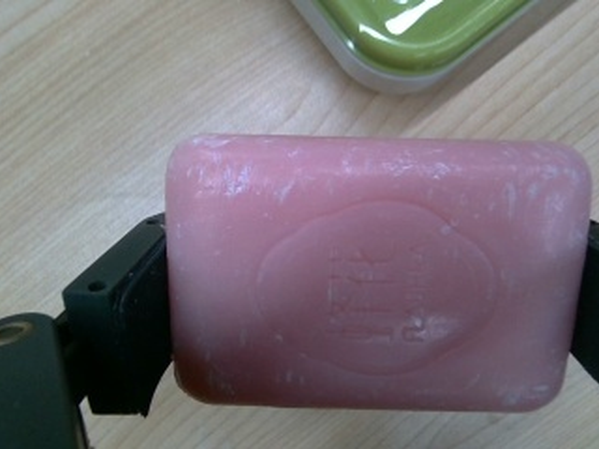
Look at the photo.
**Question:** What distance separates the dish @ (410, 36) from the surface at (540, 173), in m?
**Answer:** 0.055 metres.

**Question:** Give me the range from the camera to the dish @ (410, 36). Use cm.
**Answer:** 10.3 centimetres.

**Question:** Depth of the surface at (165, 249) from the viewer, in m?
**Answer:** 0.081 metres.

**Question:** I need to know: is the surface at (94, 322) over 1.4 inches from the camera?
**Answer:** Yes.

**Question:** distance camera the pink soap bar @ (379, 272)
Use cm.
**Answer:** 7.1 centimetres.

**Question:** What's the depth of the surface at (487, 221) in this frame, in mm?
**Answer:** 68 millimetres.

